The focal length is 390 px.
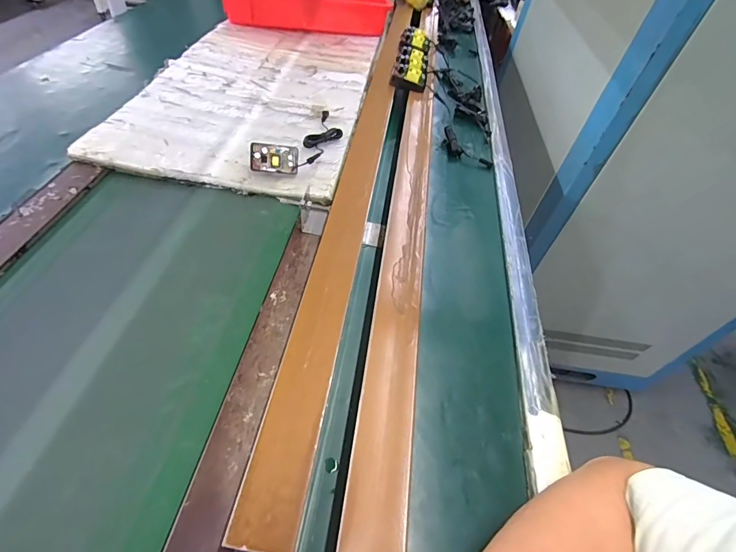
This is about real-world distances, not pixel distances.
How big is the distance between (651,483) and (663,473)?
0.073 ft

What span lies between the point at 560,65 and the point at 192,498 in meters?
1.071

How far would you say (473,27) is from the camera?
1281 mm

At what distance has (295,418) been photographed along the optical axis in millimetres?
323

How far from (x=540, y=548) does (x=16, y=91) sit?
3.403ft

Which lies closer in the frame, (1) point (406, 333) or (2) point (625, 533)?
(2) point (625, 533)

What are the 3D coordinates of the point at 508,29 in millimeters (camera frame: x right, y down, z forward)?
(500, -876, 1372)

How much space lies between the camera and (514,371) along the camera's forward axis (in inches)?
17.16

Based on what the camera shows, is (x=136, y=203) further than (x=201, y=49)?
No

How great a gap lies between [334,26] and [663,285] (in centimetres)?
111.5

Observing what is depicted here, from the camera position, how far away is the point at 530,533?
0.273 metres

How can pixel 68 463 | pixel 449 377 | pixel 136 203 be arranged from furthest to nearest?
pixel 136 203, pixel 449 377, pixel 68 463

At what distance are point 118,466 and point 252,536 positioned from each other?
147 mm

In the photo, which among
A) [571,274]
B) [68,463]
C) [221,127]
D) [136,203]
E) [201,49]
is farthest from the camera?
[571,274]

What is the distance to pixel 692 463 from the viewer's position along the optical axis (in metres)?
1.252

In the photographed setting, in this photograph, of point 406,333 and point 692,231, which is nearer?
point 406,333

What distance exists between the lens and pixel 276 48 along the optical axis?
0.939 m

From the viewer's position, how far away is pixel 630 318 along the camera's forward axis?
3.588 ft

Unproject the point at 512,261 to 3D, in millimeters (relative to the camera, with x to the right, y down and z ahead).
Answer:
(205, -20, 546)

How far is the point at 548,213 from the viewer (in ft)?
2.665

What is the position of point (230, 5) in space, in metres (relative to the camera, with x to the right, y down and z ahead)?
(-0.347, -0.683, 0.977)

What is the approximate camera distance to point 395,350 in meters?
0.383

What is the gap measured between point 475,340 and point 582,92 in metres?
0.640
